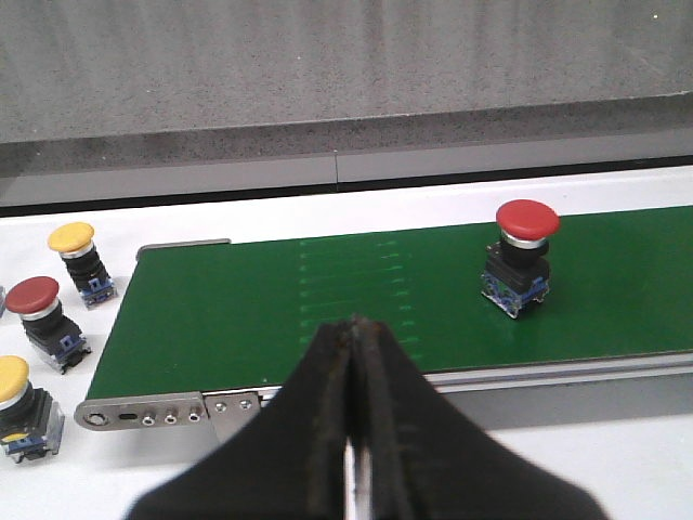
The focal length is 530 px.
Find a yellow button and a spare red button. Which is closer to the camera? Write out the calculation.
Yellow button: at (78, 260), depth ≈ 46.7 cm
Spare red button: at (41, 320), depth ≈ 40.9 cm
Compare the depths: 40.9 < 46.7
Closer: spare red button
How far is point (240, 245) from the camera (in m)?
0.449
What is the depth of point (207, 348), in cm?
36.2
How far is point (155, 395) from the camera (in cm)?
33.4
